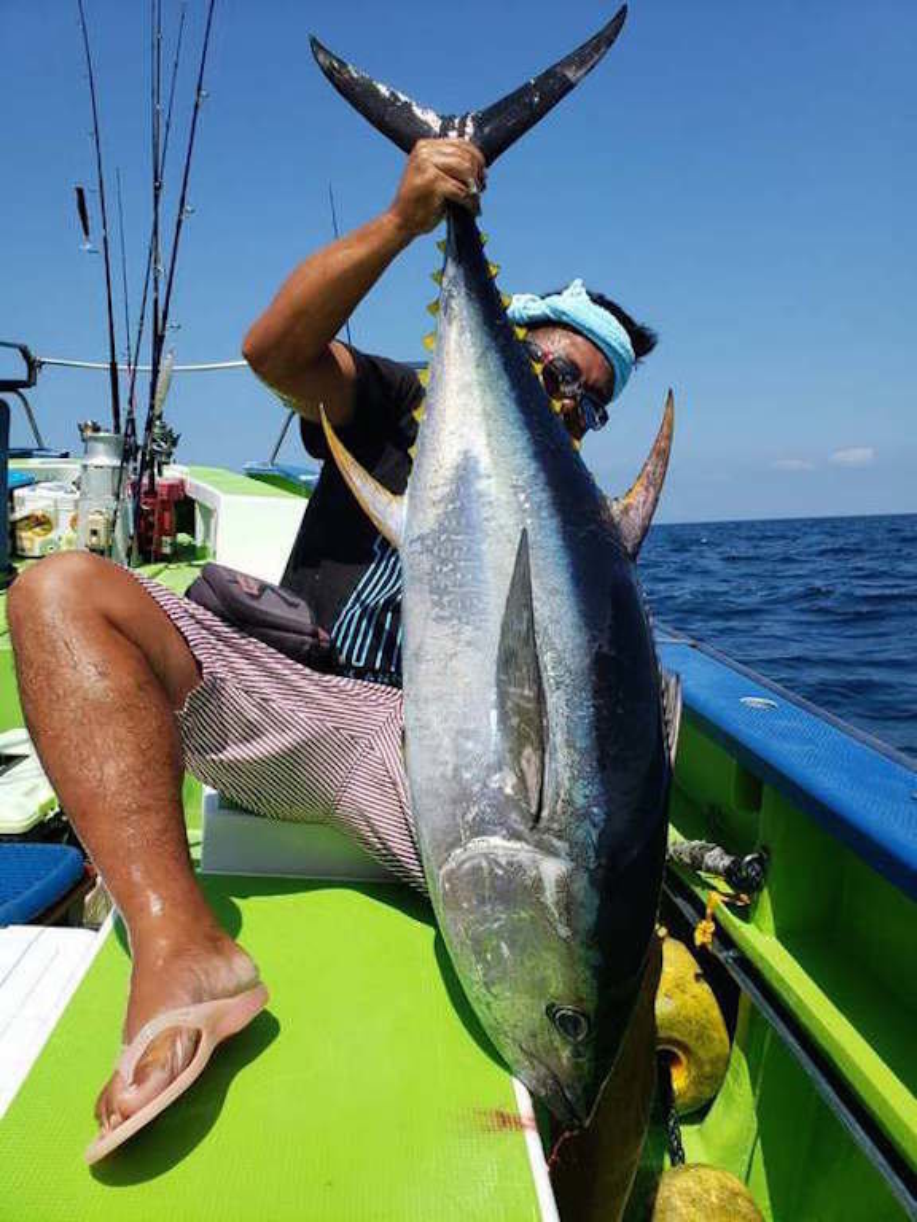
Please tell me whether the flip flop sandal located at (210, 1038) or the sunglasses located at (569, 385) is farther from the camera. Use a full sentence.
Looking at the flip flop sandal located at (210, 1038) and the sunglasses located at (569, 385), the one further back is the sunglasses.

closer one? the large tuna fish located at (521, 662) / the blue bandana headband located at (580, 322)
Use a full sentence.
Of the large tuna fish located at (521, 662) and the blue bandana headband located at (580, 322), nearest the camera position is the large tuna fish.

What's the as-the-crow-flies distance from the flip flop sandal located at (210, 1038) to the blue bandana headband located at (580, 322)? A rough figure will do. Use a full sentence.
Between the flip flop sandal located at (210, 1038) and the blue bandana headband located at (580, 322), the distance is 104 cm.

